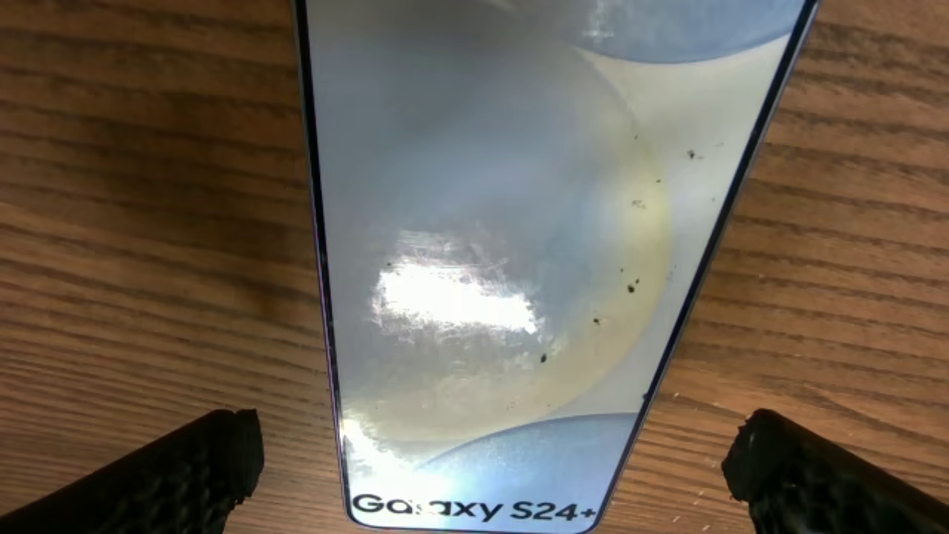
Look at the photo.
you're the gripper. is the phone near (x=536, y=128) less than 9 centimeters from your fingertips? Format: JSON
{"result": true}
